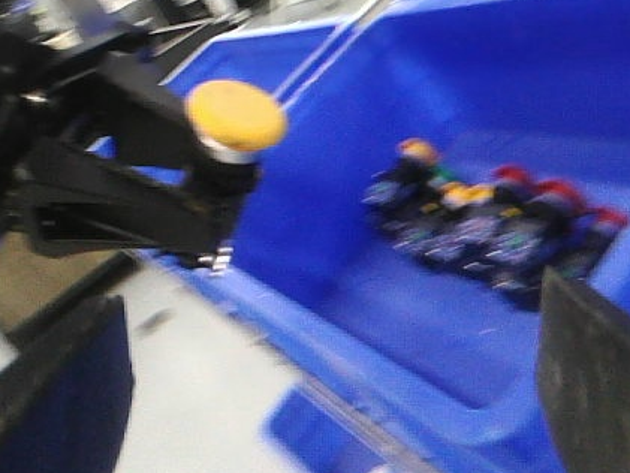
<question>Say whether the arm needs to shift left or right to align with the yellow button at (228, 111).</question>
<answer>Left</answer>
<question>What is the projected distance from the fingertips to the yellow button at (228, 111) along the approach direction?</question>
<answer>About 16.4cm</answer>
